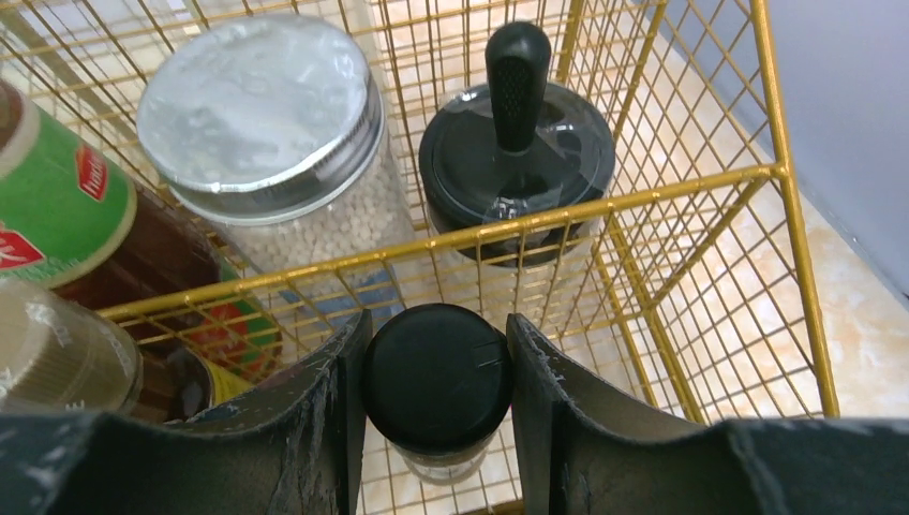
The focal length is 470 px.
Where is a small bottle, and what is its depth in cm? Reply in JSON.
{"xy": [436, 364], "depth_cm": 12.1}
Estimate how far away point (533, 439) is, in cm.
10.0
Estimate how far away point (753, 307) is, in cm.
27.3
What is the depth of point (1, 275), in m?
0.105
